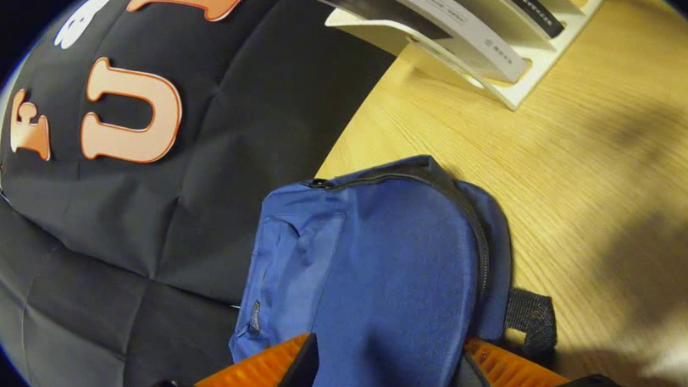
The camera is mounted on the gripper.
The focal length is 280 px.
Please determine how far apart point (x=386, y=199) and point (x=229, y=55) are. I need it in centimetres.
Roughly 52.0 centimetres.
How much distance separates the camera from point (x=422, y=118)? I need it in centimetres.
Roughly 35.0 centimetres.
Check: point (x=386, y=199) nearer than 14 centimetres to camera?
Nope.
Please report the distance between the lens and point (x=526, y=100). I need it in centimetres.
Roughly 18.4 centimetres.
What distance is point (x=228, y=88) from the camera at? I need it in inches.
Roughly 20.7 inches.
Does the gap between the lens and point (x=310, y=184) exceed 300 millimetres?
Yep.
